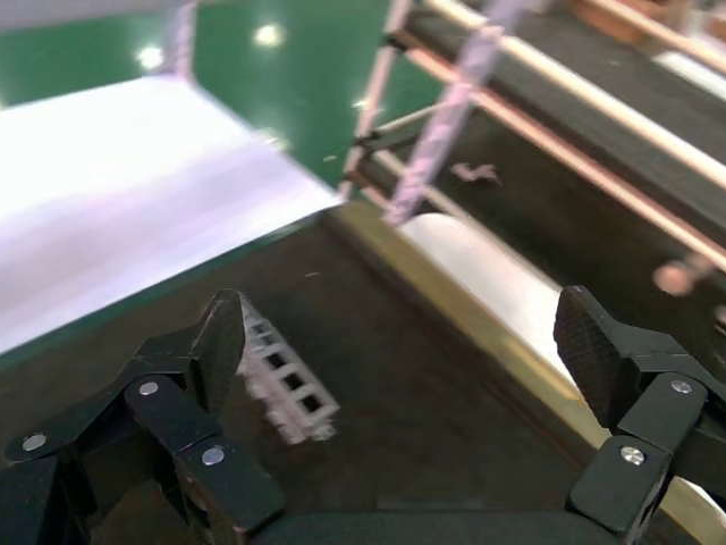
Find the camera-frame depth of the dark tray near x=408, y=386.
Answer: 43.7 cm
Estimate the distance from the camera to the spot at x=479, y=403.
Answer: 45.0 cm
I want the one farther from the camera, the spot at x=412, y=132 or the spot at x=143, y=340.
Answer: the spot at x=412, y=132
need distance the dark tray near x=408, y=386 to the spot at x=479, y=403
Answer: 7.0 cm
